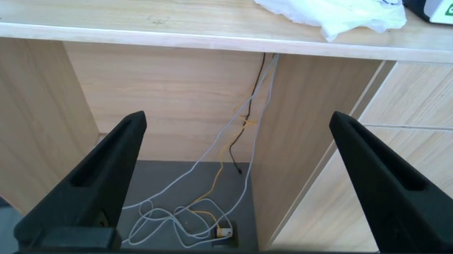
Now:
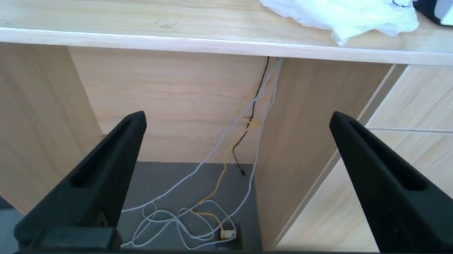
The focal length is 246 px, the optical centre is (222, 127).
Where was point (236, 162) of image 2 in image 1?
[232, 160]
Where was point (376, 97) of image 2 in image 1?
[367, 94]
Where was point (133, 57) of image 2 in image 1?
[130, 55]
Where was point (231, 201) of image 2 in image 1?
[228, 200]
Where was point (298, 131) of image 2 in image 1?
[292, 129]
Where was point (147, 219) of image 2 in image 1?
[144, 217]
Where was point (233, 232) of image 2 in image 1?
[230, 230]
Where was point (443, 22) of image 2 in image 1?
[432, 20]
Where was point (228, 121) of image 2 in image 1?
[225, 119]
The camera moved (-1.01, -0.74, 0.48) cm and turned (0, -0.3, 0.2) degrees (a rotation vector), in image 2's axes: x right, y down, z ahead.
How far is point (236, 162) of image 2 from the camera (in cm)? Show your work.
Match in image 1: (232, 160)
Lens distortion: small
With the camera's turn undone = (232, 160) rotated by (0, 0.3, -0.2) degrees = (233, 160)
Shift in x = 233 - 236 = -3 px, too small to triangulate
Depth by eye ~ 129.9 cm
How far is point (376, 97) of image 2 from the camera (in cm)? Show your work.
Match in image 1: (367, 94)
Lens distortion: small
With the camera's turn undone = (367, 94) rotated by (0, 0.3, -0.2) degrees = (369, 93)
Shift in x = 369 - 376 = -7 px, too small to triangulate
Depth by eye ~ 39.5 cm
